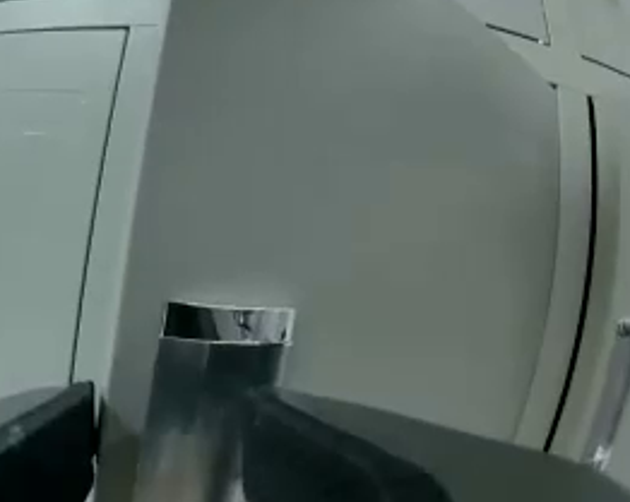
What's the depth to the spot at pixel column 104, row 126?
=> 18.6cm.
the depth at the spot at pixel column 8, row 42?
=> 16.8cm.
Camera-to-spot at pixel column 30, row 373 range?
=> 18.3cm.
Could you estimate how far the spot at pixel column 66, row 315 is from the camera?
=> 18.7cm.
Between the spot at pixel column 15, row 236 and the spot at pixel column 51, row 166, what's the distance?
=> 5.4cm.
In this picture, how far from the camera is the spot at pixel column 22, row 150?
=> 17.6cm.
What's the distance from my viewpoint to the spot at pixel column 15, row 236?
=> 17.8cm.
